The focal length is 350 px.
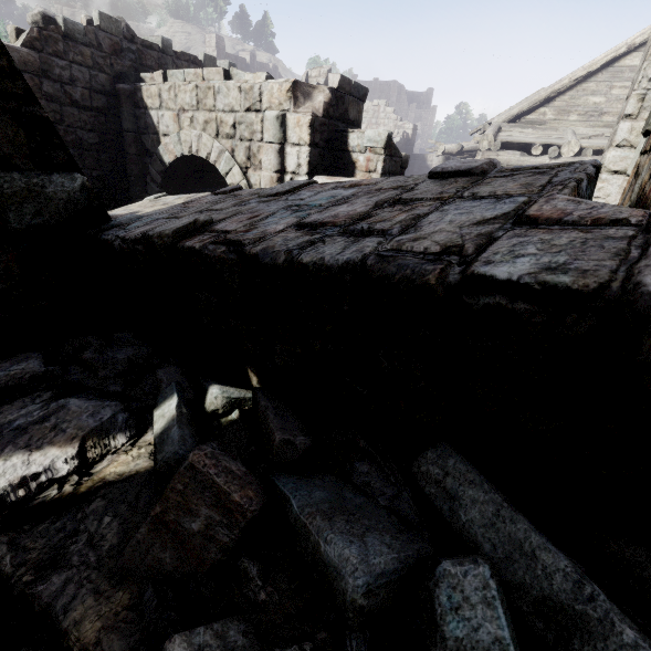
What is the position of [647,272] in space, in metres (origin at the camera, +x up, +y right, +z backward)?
(0.11, 0.65, -0.74)

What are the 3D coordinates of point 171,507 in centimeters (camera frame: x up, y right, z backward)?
(-69, -58, -131)

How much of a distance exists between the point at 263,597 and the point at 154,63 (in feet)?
38.6

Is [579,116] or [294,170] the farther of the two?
[579,116]

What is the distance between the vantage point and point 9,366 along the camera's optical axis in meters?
2.50

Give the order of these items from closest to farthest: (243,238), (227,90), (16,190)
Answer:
(243,238) → (16,190) → (227,90)

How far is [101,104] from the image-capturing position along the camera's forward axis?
8268 mm

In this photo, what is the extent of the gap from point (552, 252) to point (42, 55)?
1025 cm

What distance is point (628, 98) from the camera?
523cm

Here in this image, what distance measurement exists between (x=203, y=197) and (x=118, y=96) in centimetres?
739

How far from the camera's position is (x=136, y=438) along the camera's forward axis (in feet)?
6.54

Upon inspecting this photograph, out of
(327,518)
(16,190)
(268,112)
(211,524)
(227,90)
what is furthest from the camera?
(227,90)

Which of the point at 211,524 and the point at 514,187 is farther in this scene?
the point at 514,187

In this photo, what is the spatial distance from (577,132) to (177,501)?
1504 cm

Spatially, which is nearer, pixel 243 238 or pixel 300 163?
pixel 243 238

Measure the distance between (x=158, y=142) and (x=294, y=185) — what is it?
7.61m

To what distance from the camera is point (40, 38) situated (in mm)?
7024

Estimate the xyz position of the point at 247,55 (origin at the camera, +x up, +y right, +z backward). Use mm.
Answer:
(27897, -8195, -37231)

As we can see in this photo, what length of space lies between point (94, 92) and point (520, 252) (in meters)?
10.5

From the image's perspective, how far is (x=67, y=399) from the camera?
88.2 inches

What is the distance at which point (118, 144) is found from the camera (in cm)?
885

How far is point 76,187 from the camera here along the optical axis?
283 centimetres

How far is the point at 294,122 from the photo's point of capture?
6.55 metres
